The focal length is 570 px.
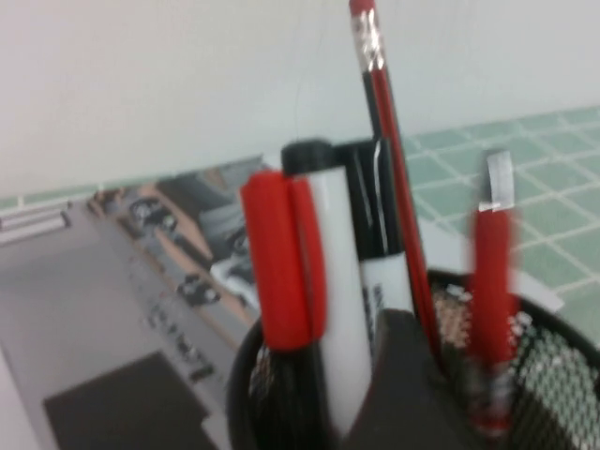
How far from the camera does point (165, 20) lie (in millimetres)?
334

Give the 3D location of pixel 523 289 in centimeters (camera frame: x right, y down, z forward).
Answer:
(12.0, 3.0, 29.7)

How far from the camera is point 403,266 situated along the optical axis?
14.0cm

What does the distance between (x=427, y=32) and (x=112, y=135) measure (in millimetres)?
230

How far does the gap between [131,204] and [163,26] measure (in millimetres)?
108

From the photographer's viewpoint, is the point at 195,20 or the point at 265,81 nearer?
the point at 195,20

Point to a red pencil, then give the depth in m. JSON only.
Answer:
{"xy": [380, 84], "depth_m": 0.144}

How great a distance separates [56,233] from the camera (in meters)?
0.32

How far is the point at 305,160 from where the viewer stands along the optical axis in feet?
0.41

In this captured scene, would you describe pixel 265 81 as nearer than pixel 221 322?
No

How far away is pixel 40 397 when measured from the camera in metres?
0.22

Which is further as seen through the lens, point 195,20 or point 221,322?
point 195,20

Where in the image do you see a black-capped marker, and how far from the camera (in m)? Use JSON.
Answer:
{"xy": [366, 207], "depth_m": 0.133}

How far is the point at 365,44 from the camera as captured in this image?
14.7 cm

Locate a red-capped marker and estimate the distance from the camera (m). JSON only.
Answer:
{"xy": [282, 263], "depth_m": 0.122}

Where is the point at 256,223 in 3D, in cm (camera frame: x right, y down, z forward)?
(-0.8, -0.2, 12.2)

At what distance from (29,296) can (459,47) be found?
0.34 meters

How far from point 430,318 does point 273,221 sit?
0.06 metres

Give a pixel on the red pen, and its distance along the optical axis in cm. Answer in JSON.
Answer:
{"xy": [492, 272], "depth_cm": 14.4}

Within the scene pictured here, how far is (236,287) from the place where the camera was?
0.29 m

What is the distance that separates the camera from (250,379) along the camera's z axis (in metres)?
0.13
